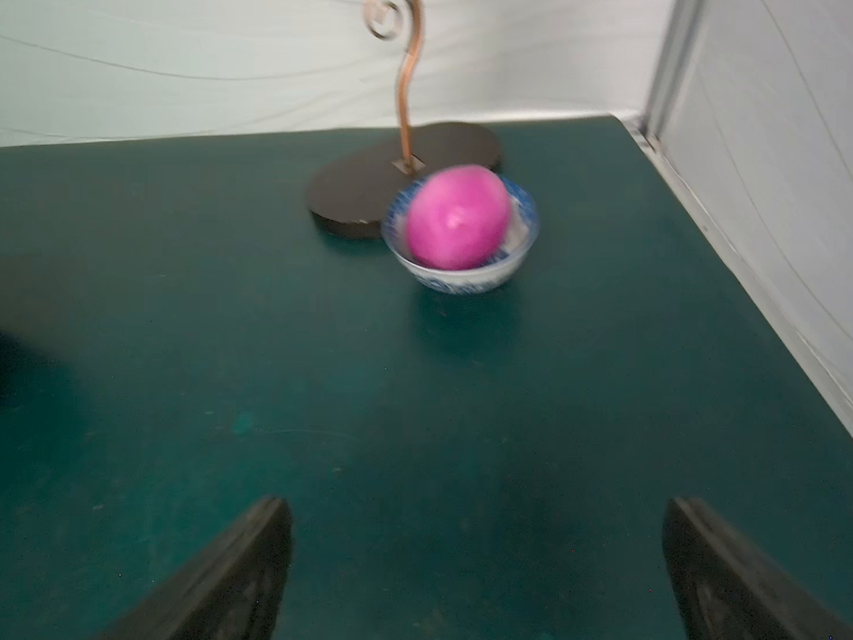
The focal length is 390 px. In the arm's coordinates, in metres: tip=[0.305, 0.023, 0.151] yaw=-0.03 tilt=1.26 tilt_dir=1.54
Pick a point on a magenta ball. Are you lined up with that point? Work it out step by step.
Magenta ball: pixel (455, 219)
Where the gripper would land if lowered vertically: (468, 623)
Error right in the image ≈ -0.010 m
Error up in the image ≈ 0.205 m
Image right, in the arm's axes = (cos(yaw), sin(yaw)) = (cos(-0.03), sin(-0.03)) = (1.000, -0.030)
Image up, in the arm's axes = (-sin(yaw), cos(yaw)) = (0.030, 1.000)
Move = error right * image right + error up * image up = -0.010 * (1.000, -0.030) + 0.205 * (0.030, 1.000) = (-0.004, 0.205) m
New position = tip + move = (0.305, 0.023) + (-0.004, 0.205) = (0.301, 0.228) m
Length of the move = sqrt((-0.004)^2 + 0.205^2) = 0.205 m
Lined up (within 0.02 m)? 0.205 >= 0.02, so no
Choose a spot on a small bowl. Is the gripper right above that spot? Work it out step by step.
Small bowl: pixel (461, 276)
Where the gripper would land if lowered vertically: (468, 623)
Error right in the image ≈ -0.005 m
Error up in the image ≈ 0.178 m
Image right, in the arm's axes = (cos(yaw), sin(yaw)) = (cos(-0.03), sin(-0.03)) = (1.000, -0.030)
Image up, in the arm's axes = (-sin(yaw), cos(yaw)) = (0.030, 1.000)
Move = error right * image right + error up * image up = -0.005 * (1.000, -0.030) + 0.178 * (0.030, 1.000) = (0.000, 0.178) m
New position = tip + move = (0.305, 0.023) + (0.000, 0.178) = (0.305, 0.201) m
Length of the move = sqrt(0.000^2 + 0.178^2) = 0.178 m
Lined up (within 0.02 m)? 0.178 >= 0.02, so no
